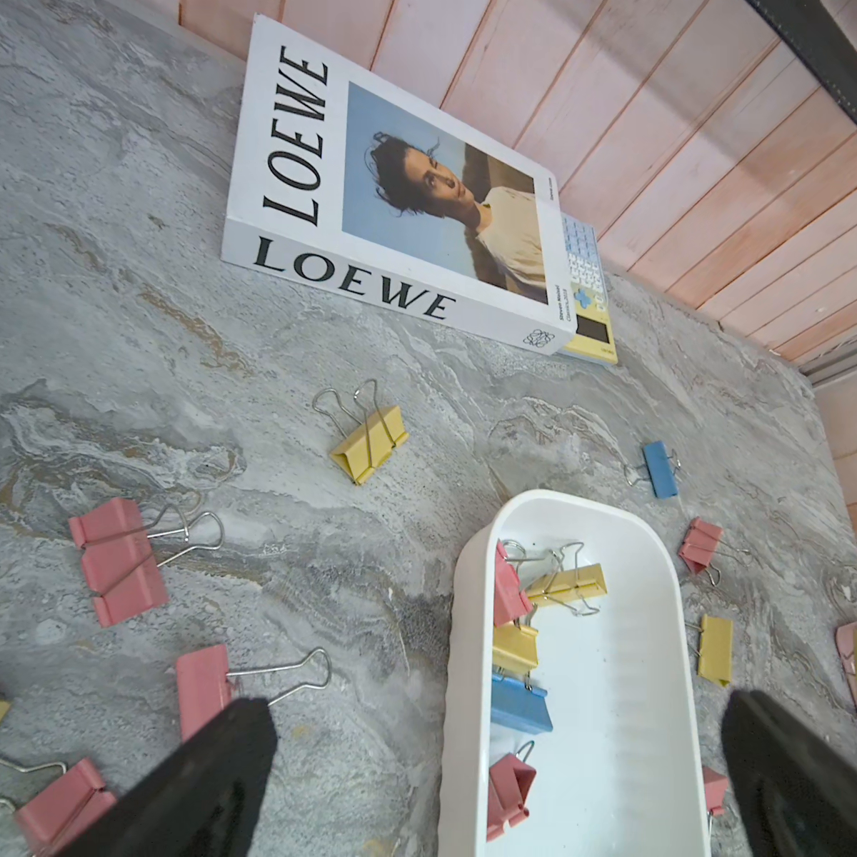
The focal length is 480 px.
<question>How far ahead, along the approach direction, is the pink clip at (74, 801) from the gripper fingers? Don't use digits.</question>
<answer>Five centimetres.</answer>
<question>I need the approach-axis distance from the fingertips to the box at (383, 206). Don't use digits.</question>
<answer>Thirty-one centimetres.</answer>
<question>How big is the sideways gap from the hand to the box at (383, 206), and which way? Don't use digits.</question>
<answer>Eight centimetres to the left.</answer>
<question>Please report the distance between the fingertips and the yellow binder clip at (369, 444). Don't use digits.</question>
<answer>Twenty-two centimetres.</answer>
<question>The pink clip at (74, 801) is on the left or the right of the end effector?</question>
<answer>Left.</answer>
